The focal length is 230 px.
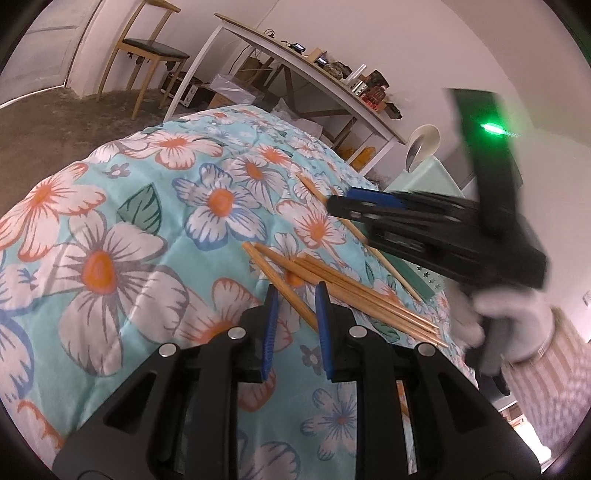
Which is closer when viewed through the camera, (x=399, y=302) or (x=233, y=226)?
(x=233, y=226)

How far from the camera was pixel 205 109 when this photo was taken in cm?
150.7

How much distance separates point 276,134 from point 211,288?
28.6cm

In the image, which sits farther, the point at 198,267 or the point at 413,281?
the point at 413,281

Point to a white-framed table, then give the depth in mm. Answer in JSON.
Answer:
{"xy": [296, 63], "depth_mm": 845}

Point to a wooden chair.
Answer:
[148,52]

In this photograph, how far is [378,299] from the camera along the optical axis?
181 millimetres

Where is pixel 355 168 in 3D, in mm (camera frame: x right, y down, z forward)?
(508, -587, 1883)

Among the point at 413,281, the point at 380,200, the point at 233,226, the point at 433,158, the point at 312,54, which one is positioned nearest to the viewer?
the point at 233,226

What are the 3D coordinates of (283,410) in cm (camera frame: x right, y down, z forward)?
(-0.6, 7.3, 7.4)

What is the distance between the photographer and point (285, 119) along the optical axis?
1.347 m

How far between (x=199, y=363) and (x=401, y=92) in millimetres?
2499

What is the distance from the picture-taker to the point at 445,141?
1.928 m

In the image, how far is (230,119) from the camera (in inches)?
10.74

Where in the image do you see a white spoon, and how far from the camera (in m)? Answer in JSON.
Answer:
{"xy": [425, 142], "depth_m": 0.244}

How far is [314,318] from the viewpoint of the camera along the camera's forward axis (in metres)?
0.120

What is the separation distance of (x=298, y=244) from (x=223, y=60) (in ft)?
7.903

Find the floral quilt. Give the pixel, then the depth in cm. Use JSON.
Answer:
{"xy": [148, 229], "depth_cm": 8.8}

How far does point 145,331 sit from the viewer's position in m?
0.062

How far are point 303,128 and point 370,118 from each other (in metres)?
0.663

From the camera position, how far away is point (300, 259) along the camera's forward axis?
0.149 meters
